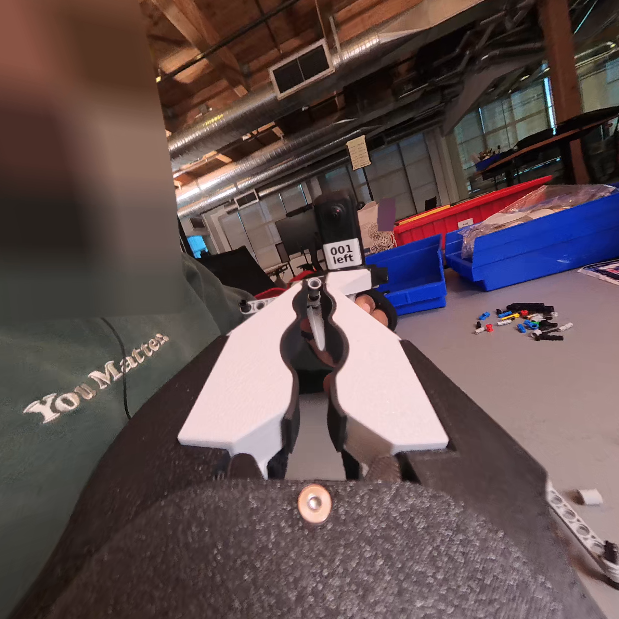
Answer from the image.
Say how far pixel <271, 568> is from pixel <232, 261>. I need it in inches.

55 inches.

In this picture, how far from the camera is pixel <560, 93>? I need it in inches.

128 inches.

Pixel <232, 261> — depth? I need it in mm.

1367 millimeters.

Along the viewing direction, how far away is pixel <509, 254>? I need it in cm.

46 centimeters.

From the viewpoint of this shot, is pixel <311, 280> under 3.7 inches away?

No.

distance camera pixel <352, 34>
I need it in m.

3.45 meters.

